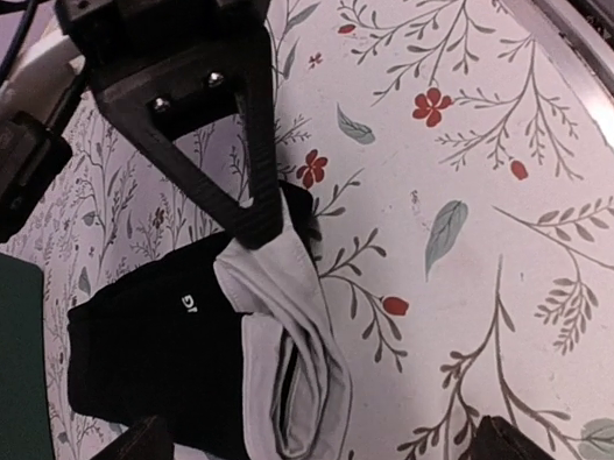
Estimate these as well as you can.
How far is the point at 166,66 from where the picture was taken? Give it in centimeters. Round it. 12 centimeters
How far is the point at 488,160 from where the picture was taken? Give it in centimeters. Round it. 14 centimeters
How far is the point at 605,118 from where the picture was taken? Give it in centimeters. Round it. 12 centimeters
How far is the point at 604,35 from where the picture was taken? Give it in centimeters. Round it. 12 centimeters
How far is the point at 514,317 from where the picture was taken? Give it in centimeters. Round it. 12 centimeters
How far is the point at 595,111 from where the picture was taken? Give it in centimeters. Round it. 12 centimeters
